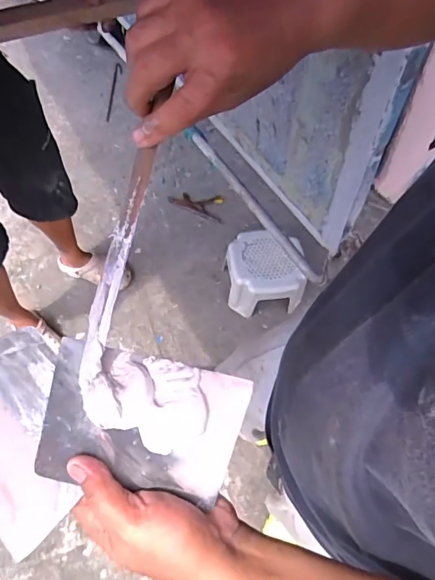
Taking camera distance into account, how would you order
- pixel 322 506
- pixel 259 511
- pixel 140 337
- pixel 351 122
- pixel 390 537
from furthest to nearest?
pixel 140 337, pixel 259 511, pixel 351 122, pixel 322 506, pixel 390 537

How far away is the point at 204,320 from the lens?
1636 mm

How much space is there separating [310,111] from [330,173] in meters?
0.126

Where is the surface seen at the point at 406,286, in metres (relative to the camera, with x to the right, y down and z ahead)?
(0.129, -0.002, 0.300)

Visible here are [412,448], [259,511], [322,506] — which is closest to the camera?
[412,448]

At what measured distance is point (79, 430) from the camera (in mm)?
311

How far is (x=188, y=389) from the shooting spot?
1.031ft

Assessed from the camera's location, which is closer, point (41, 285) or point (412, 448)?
point (412, 448)

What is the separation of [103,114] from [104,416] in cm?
237.8

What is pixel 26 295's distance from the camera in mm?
1662

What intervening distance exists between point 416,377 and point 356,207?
64.0 cm

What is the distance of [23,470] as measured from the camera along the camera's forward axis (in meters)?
0.307

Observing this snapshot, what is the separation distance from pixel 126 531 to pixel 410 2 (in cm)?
46.2

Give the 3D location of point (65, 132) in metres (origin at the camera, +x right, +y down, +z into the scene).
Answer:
(-0.751, -0.777, 2.169)

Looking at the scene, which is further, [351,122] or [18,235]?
[18,235]

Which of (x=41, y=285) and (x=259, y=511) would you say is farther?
(x=41, y=285)

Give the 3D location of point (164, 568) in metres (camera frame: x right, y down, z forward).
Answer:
(-0.033, 0.172, 0.271)

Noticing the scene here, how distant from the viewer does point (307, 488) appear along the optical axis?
17.46 inches

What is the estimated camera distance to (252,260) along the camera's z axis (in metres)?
1.574

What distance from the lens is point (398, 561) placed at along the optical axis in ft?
1.204

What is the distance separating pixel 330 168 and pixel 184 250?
1.020 m

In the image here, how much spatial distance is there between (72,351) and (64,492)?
0.097 meters

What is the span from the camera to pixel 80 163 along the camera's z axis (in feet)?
6.797
